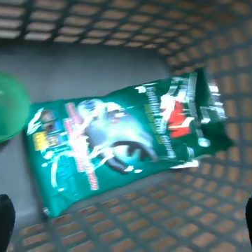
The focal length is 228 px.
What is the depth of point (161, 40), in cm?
34.9
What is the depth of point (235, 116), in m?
0.331
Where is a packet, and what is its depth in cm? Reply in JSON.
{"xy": [124, 140], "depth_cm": 31.4}
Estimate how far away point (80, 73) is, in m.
0.329
